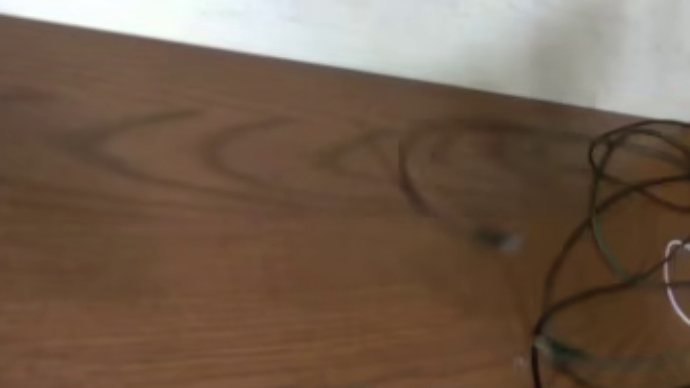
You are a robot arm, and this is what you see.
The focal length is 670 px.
[request] Would you say the spot at (15, 5) is behind the spot at (339, 140), depth-wise, from the camera's view? (Y/N)
[reply] N
[request] Find the distance between the spot at (263, 109) and the camera.
[reply] 58.3 cm
[request] What's the length of the vector from the spot at (263, 109) to the spot at (15, 5)?
[reply] 19.7 cm
[request] What's the distance to the spot at (222, 107) from the camera position?
[reply] 56.2 cm
[request] Can you estimate how far the spot at (387, 237) is from the spot at (185, 3)?
[reply] 25.3 cm
[request] What's the distance to the spot at (387, 237) from the camera position?
[reply] 58.8 cm
[request] How much distance separates the camera from the spot at (185, 3)?
[reply] 53.0 cm
[request] Let me check the distance from the spot at (341, 259) to the spot at (222, 107).
[reply] 15.9 cm
